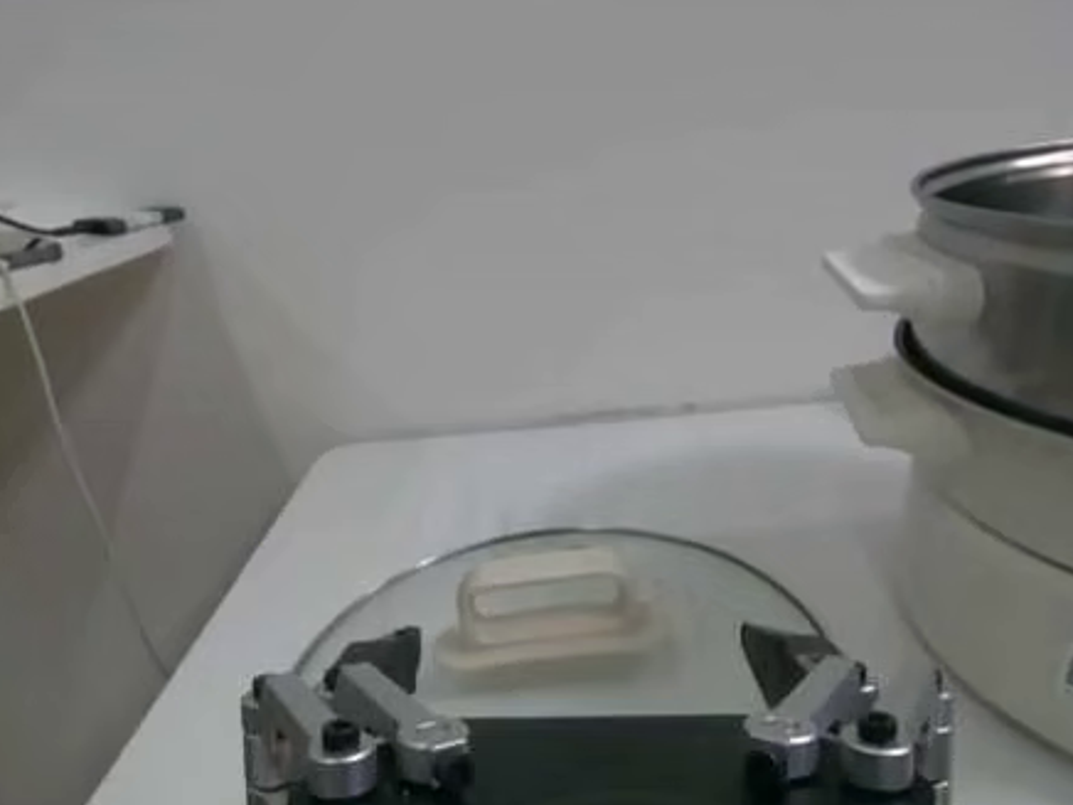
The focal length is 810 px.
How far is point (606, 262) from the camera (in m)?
0.673
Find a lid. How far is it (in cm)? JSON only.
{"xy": [579, 624], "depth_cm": 39.8}
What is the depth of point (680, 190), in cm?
64.7
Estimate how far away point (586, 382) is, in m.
0.718
